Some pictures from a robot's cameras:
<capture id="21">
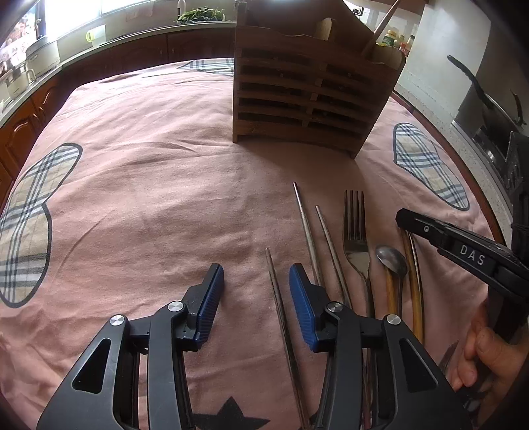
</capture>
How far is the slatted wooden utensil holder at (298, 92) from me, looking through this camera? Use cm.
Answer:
14.9 centimeters
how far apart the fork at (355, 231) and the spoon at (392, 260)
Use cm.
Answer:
4.0 centimeters
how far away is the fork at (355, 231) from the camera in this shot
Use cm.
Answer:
15.1 centimeters
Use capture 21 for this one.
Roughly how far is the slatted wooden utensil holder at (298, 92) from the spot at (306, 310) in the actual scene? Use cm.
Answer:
16.3 centimeters
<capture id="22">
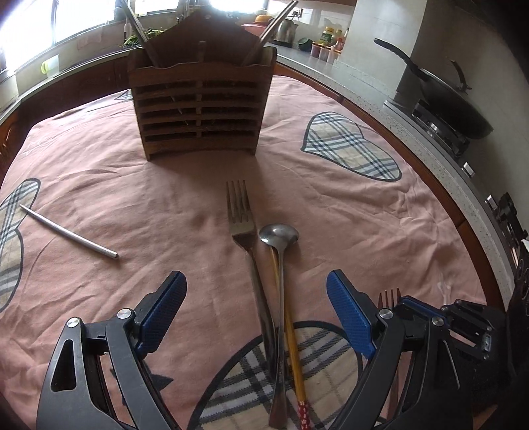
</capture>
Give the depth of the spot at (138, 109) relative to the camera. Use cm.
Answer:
16.7 centimeters
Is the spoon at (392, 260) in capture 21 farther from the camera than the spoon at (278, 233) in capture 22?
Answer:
No
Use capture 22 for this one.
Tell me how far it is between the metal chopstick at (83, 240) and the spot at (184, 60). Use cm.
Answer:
22.0 centimeters
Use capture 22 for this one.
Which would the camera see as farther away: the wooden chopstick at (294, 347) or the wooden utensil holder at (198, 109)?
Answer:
The wooden utensil holder
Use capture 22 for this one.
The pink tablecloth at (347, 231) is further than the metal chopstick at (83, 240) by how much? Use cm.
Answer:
5.7 centimeters
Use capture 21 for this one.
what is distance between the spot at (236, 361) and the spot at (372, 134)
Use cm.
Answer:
31.3 centimeters
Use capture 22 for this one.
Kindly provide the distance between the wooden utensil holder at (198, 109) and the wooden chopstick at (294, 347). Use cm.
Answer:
23.3 centimeters
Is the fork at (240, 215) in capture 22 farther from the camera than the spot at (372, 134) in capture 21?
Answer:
No
